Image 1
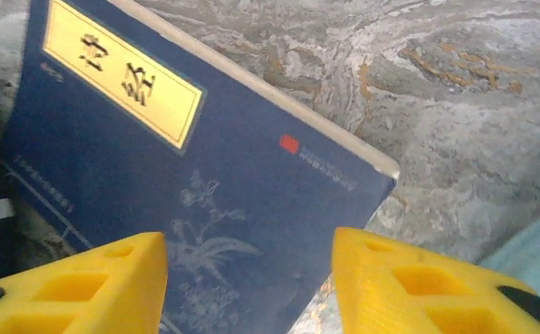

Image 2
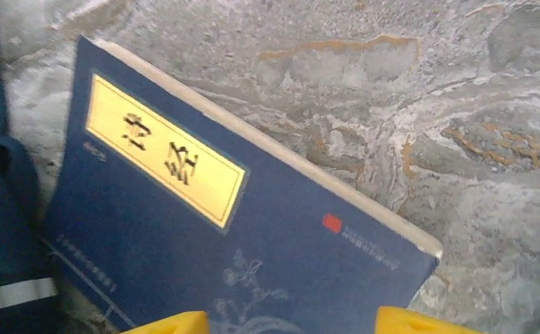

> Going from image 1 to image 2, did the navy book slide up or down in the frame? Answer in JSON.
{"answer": "down"}
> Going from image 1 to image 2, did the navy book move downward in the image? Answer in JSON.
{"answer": "yes"}
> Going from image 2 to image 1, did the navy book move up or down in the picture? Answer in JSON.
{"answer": "up"}
